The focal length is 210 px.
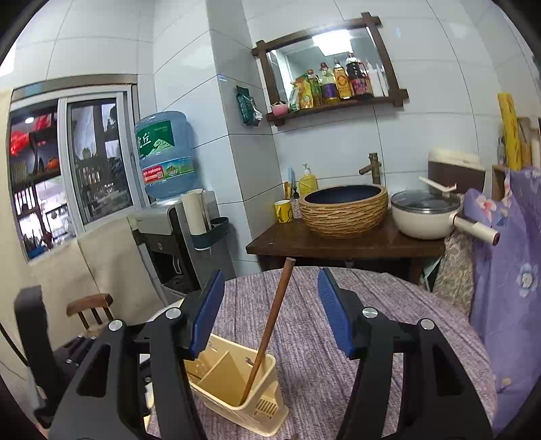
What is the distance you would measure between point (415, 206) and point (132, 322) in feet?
4.37

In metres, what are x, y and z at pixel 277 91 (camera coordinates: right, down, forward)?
(0.039, -0.727, 1.029)

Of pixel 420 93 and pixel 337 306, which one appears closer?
pixel 337 306

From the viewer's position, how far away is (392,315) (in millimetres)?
342

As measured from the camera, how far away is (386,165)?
915 millimetres

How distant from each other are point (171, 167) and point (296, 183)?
669mm

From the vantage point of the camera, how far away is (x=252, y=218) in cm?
95.7

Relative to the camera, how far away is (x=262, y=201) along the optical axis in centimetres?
102.8

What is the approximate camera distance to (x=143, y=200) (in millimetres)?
980

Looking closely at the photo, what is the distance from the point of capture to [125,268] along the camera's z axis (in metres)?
0.83

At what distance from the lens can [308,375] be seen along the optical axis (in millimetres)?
271

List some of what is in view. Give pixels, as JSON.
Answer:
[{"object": "wooden chopstick", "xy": [269, 328]}]

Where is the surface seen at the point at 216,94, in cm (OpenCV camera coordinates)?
(-23.8, -54.5, 77.7)

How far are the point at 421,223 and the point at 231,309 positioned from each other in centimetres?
61.7

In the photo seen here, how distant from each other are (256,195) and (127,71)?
1081mm

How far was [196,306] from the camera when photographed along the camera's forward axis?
0.08 m

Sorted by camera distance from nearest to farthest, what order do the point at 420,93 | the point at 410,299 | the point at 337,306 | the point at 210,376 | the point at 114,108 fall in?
the point at 337,306, the point at 210,376, the point at 410,299, the point at 420,93, the point at 114,108

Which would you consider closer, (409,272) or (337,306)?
(337,306)
